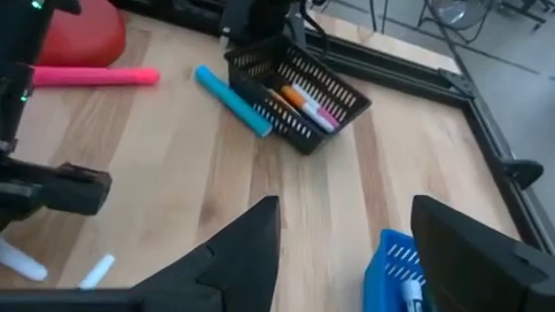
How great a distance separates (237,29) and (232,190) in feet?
0.82

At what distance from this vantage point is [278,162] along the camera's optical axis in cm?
41.6

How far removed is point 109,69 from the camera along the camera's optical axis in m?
0.41

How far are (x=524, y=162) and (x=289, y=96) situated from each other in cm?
35.5

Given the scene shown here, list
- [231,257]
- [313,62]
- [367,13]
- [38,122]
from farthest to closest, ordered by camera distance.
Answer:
1. [367,13]
2. [313,62]
3. [38,122]
4. [231,257]

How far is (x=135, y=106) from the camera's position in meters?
0.41

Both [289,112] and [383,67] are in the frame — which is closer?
[289,112]

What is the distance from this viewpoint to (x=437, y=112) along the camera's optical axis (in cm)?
58.8

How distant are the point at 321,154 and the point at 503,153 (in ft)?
1.00

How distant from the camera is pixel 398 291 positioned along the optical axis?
1.143ft

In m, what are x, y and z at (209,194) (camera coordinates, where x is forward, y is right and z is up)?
(0.363, -0.064, -0.036)

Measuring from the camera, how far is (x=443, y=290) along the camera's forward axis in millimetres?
84

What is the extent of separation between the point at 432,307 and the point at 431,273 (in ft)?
0.94

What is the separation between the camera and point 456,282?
7.7cm

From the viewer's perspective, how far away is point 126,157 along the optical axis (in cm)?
36.2

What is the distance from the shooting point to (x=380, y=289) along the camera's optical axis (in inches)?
11.86

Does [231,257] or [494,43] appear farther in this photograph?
[494,43]

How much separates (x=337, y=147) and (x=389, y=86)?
0.639 ft

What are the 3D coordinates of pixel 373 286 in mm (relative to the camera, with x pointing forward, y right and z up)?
(319, 83, -113)

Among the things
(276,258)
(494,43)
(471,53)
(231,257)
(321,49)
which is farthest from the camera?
(494,43)

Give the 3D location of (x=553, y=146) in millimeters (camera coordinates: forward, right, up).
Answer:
(2495, 1988, 68)

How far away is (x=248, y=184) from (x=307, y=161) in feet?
0.27
